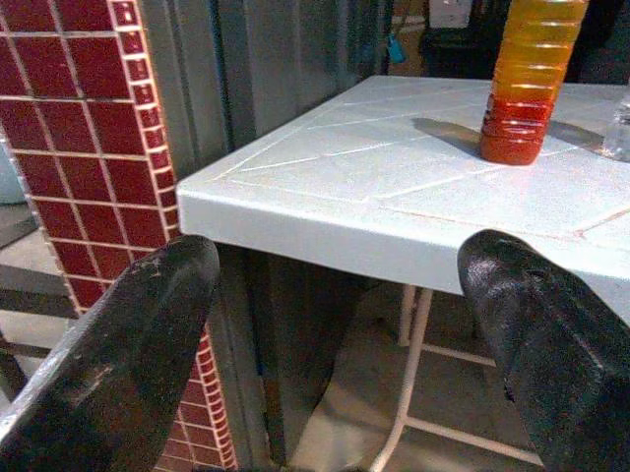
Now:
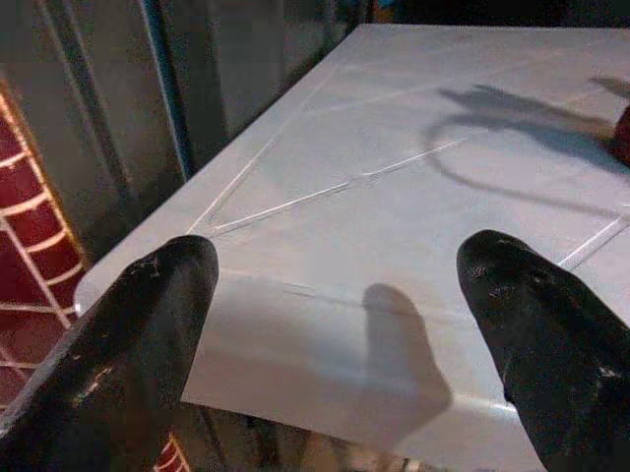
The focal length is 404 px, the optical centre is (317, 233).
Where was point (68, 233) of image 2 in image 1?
[171, 168]
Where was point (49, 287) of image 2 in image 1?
[159, 194]
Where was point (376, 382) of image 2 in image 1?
[302, 216]
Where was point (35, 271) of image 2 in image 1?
[155, 184]
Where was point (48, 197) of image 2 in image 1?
[166, 148]
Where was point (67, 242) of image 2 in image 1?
[170, 172]
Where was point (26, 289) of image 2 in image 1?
[147, 195]
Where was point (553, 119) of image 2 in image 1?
[466, 135]
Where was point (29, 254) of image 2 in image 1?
[154, 173]
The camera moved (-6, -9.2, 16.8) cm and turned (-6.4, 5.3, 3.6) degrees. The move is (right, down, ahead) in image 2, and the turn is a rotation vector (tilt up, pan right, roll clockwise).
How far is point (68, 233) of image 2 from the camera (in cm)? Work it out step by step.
In image 1: (171, 168)
Lens distortion: small
Without the rotation = (171, 168) rotated by (6.4, -5.3, -3.6) degrees = (117, 128)
Shift in y = 128 - 233 = -105 px
Pixels from centre = 128 - 233 = -105 px
Depth = (focal length · move down - pixels from centre · move ahead) / shift = (404 · (-9.2) - (-105) · 16.8) / (-105) = (-3716.8 - (-1764)) / (-105) = -1952.8 / (-105) = 18.6 cm
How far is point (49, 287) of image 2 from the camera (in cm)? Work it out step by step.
In image 1: (159, 194)
Lens distortion: small
Without the rotation = (159, 194) rotated by (6.4, -5.3, -3.6) degrees = (107, 157)
Shift in y = 157 - 287 = -130 px
Pixels from centre = 157 - 233 = -76 px
Depth = (focal length · move down - pixels from centre · move ahead) / shift = (404 · (-9.2) - (-76) · 16.8) / (-130) = (-3716.8 - (-1276.8)) / (-130) = -2440 / (-130) = 18.8 cm
